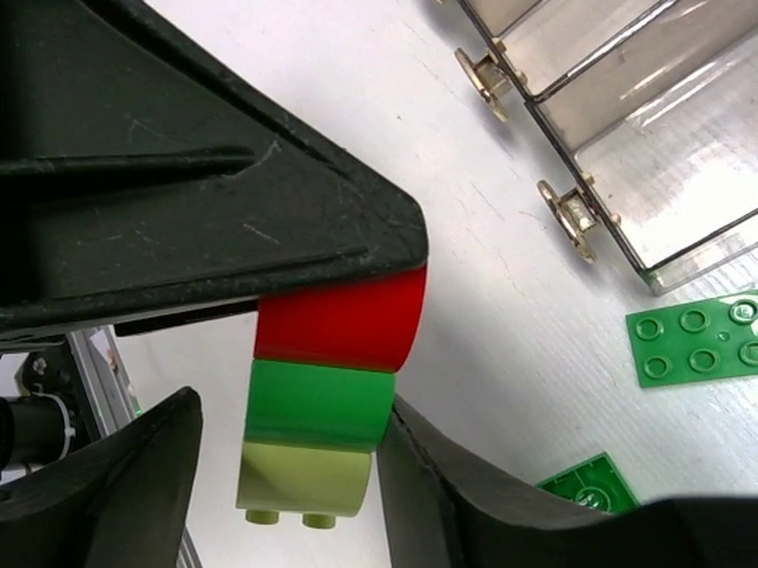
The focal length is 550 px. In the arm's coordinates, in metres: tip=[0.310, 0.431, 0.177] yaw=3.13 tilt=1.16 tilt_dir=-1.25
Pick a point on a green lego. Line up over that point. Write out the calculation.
Green lego: pixel (704, 339)
Where the gripper would land: (287, 400)
Error right in the image: about 0.092 m
Error up in the image: about 0.028 m
Image right, in the arm's axes = (cos(yaw), sin(yaw)) = (cos(3.13), sin(3.13)) = (-1.000, 0.012)
Image up, in the arm's axes = (-sin(yaw), cos(yaw)) = (-0.012, -1.000)
Move = error right * image right + error up * image up = 0.092 * (-1.000, 0.012) + 0.028 * (-0.012, -1.000) = (-0.092, -0.027) m
New position = tip + move = (0.310, 0.431) + (-0.092, -0.027) = (0.218, 0.404) m
Length of the move = sqrt((-0.092)^2 + (-0.027)^2) = 0.096 m
Lined up to begin with (within 0.02 m)? 0.096 >= 0.02, so no
